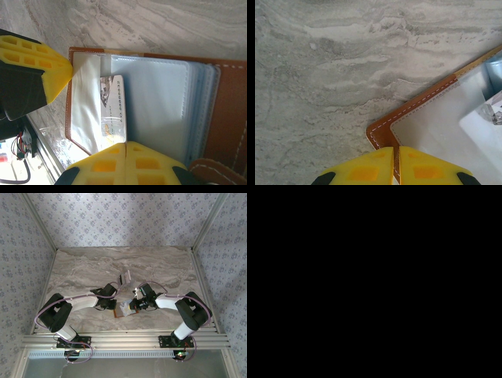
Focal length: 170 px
The distance separating the card holder at [383, 130] from the fingertips is 0.017 m.
